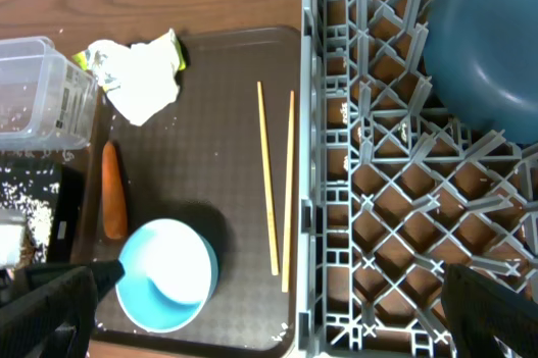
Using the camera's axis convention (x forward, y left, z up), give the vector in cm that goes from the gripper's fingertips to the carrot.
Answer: (32.9, 20.4, -1.3)
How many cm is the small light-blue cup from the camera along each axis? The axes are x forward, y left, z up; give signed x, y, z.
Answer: (40.7, 13.1, -13.9)
